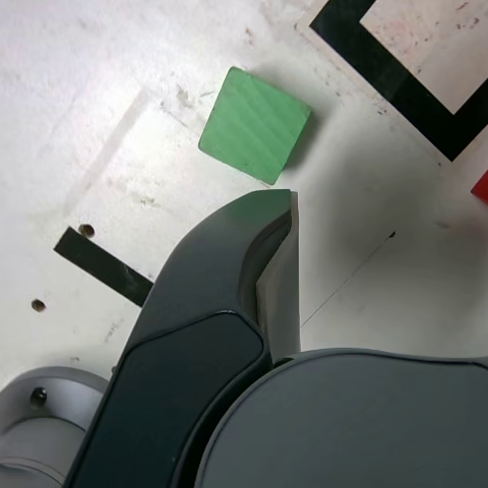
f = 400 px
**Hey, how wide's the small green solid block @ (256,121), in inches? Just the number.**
1.5

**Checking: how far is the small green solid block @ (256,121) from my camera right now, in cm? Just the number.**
17.7

